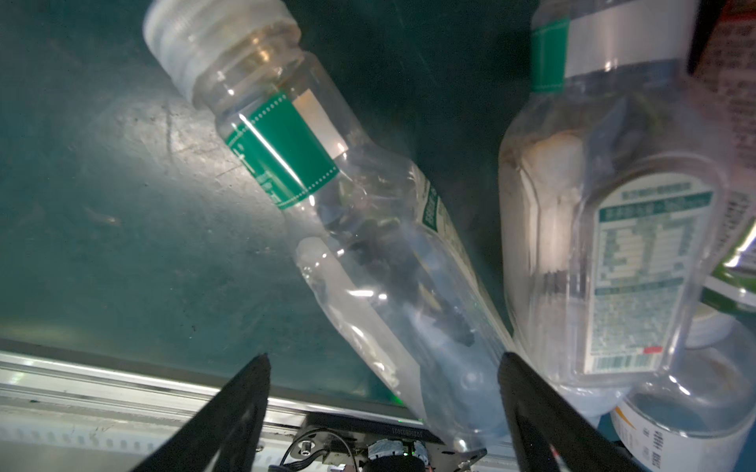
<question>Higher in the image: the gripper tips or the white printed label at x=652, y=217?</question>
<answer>The white printed label at x=652, y=217.</answer>
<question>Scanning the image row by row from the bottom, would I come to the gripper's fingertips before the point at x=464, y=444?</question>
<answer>No.</answer>
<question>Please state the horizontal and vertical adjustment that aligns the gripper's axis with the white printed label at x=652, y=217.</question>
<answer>0.081 metres right and 0.052 metres up.</answer>
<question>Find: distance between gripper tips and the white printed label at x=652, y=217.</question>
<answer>0.097 metres.</answer>
